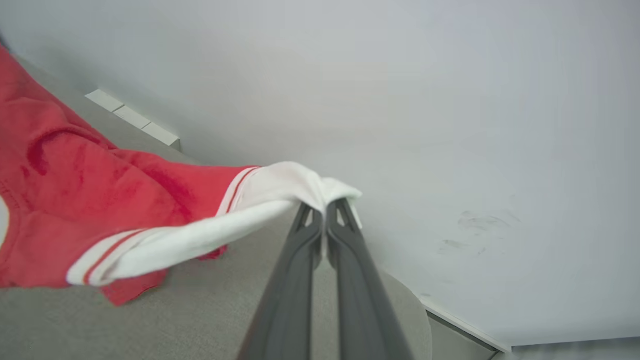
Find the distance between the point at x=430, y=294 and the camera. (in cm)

The scene depth at the point at x=430, y=294 is 72.8 centimeters.

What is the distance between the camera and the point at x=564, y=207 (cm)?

Measured from the camera, the point at x=564, y=207 is 39.9 centimeters away.

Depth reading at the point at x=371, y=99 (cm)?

The camera sees the point at x=371, y=99 at a depth of 40.0 centimeters.

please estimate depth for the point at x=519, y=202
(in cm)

The estimated depth of the point at x=519, y=202 from the camera is 42.6 centimeters.

